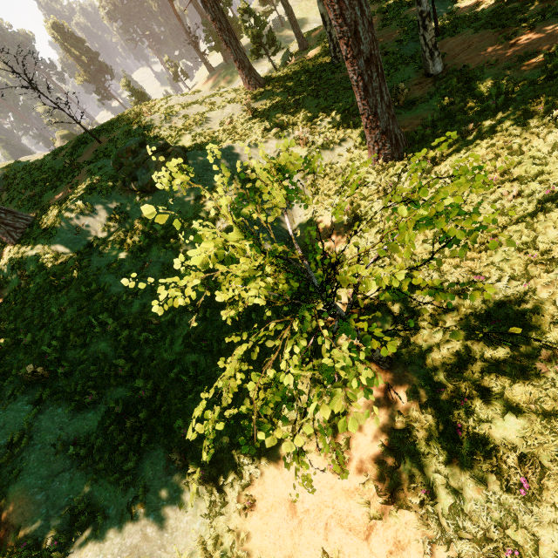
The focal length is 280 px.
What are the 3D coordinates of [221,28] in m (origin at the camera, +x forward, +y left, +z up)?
(16.17, 3.36, 14.53)

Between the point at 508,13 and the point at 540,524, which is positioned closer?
the point at 540,524

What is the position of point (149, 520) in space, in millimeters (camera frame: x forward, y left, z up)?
(5938, 2755, -5149)

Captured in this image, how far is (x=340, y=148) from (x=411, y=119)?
2791 millimetres

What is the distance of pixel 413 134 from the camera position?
982cm

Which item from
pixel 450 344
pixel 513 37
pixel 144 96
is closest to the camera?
pixel 450 344

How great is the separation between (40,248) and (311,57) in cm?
1945

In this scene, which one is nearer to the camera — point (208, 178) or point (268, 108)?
point (208, 178)

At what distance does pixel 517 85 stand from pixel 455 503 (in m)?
11.5

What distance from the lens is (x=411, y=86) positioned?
39.6ft

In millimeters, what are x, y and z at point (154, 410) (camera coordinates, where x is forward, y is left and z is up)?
(7520, 3349, -3537)

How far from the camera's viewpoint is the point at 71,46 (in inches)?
2419

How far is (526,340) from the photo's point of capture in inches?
203

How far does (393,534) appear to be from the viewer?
4.63 m

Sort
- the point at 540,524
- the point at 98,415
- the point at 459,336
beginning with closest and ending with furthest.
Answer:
the point at 459,336
the point at 540,524
the point at 98,415

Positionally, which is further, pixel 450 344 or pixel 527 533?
pixel 450 344

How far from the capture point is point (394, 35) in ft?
50.7

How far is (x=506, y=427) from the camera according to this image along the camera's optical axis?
4.64m

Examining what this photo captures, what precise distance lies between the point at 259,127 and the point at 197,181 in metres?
4.54

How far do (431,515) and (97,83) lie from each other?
9100 cm

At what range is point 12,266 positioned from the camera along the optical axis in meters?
12.4

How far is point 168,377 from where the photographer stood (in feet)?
25.1

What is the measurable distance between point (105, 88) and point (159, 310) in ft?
290
